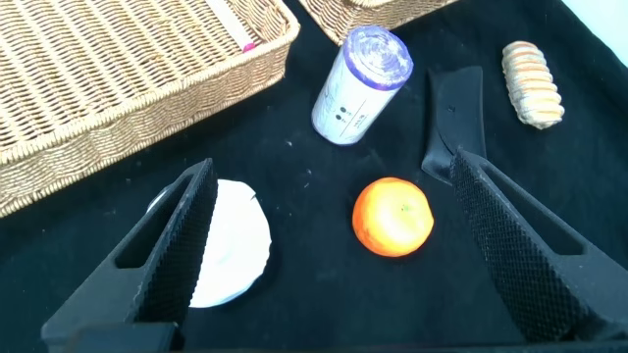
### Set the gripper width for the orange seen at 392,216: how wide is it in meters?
0.07 metres

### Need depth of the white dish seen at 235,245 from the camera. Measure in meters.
0.25 metres

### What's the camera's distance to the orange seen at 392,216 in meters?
0.28 metres

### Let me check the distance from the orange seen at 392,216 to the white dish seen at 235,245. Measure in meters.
0.14 metres

